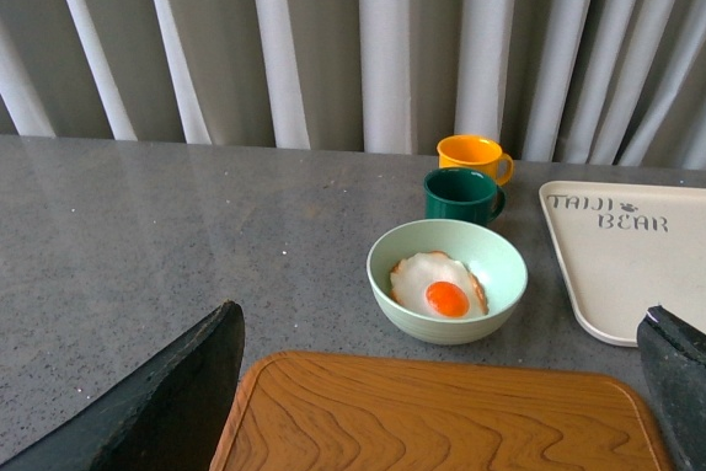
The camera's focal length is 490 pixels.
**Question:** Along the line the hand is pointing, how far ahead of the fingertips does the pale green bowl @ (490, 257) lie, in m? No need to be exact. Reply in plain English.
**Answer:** Moving straight along its axis, the tool tip reaches the level of the pale green bowl @ (490, 257) after 0.28m.

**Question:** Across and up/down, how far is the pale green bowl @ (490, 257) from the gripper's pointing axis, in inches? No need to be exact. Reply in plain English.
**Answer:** The alignment correction needed for the pale green bowl @ (490, 257) in the gripper's own frame is 3in right and 7in down.

